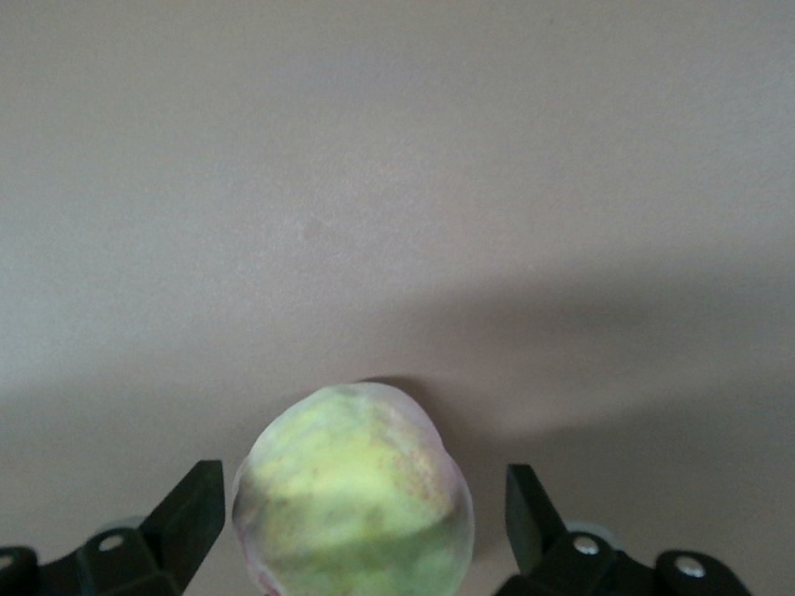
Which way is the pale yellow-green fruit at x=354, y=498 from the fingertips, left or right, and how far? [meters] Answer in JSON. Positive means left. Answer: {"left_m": 0.002}
